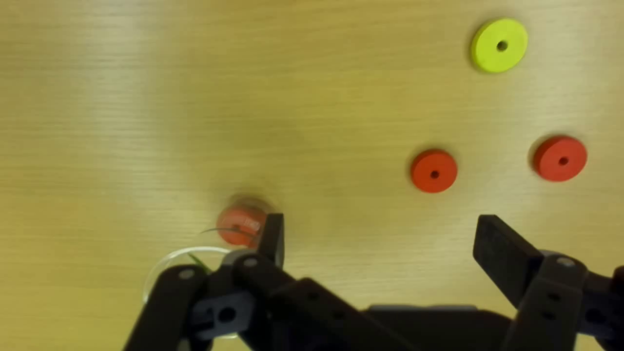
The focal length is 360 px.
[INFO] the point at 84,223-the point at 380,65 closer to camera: the point at 380,65
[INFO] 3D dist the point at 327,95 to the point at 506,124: 0.144 m
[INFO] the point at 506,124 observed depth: 0.285 m
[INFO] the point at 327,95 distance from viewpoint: 0.283 m
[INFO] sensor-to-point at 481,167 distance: 0.301 m
